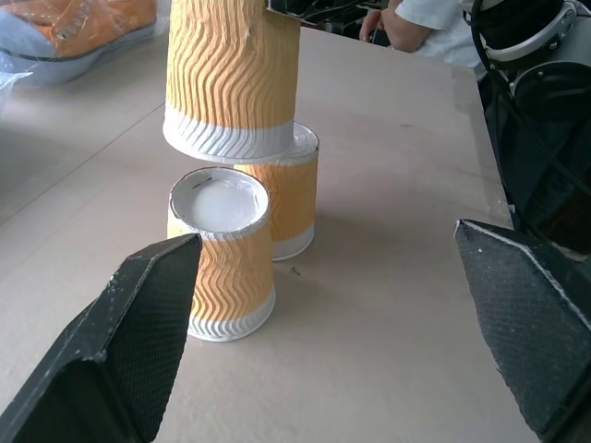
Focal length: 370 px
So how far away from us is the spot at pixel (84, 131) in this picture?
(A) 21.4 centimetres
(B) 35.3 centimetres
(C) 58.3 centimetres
(B) 35.3 centimetres
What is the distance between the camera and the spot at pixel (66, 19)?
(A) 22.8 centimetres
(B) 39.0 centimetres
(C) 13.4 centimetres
(B) 39.0 centimetres
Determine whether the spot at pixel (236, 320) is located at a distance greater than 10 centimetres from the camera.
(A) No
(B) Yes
(B) Yes
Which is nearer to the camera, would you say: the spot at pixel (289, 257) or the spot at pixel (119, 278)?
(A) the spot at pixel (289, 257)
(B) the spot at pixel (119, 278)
(B) the spot at pixel (119, 278)
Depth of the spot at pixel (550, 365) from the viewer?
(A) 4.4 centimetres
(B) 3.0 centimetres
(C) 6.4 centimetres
(C) 6.4 centimetres
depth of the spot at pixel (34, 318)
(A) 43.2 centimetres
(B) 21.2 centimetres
(B) 21.2 centimetres
